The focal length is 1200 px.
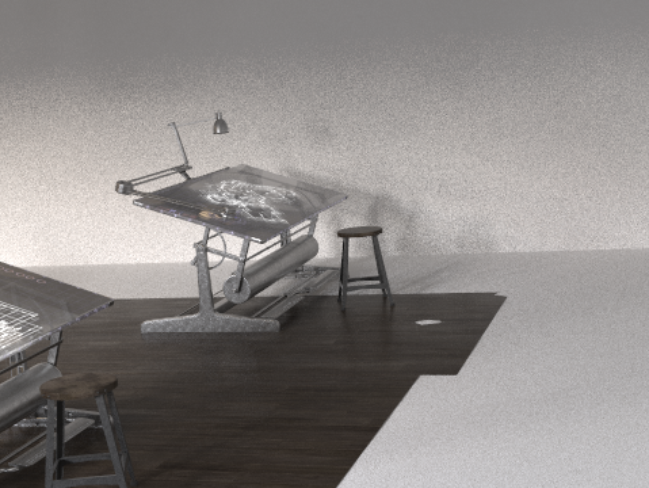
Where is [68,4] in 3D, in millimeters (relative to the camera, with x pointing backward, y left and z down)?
(-10603, 2268, -2114)

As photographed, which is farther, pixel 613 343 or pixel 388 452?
pixel 613 343

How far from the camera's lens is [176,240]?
10707 millimetres

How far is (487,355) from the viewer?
675 cm

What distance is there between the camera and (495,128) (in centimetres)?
975

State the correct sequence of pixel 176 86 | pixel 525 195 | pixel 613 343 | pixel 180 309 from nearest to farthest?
1. pixel 613 343
2. pixel 180 309
3. pixel 525 195
4. pixel 176 86

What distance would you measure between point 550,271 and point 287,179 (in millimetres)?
2137

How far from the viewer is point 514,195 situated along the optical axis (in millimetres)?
9804

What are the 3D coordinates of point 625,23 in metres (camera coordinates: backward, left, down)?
(-9.34, -2.28, -1.67)

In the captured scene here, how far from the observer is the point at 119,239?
1086 cm

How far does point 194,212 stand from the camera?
7.76 m

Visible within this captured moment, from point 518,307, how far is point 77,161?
186 inches

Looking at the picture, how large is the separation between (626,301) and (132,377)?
3213mm

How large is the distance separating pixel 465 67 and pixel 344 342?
3305 mm

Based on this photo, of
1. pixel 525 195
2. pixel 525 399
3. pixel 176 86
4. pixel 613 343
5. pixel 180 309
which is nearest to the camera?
pixel 525 399

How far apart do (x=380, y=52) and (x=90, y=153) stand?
283 centimetres

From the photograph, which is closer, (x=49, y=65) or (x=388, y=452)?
(x=388, y=452)

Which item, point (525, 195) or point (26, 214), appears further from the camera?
point (26, 214)

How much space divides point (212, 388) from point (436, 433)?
4.99 feet

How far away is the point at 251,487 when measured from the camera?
4958 millimetres

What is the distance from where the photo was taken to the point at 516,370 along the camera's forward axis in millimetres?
6405

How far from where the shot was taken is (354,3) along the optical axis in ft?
32.5

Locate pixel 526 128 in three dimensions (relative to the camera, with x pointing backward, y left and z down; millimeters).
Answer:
(-9678, -1599, -917)
